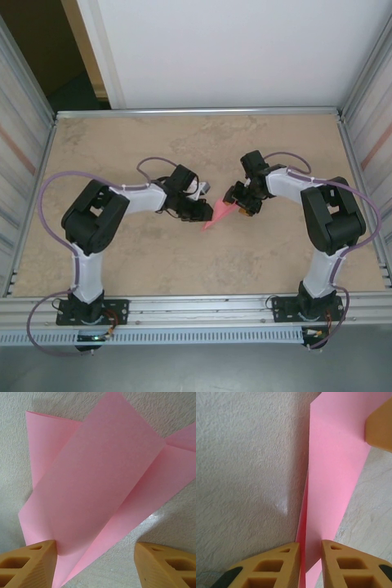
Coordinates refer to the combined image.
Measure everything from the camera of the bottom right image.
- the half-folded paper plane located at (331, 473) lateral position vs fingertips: right: 1.3 cm
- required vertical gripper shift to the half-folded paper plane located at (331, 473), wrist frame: up: 3.9 cm
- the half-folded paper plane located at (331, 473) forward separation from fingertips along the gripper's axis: 1.9 cm
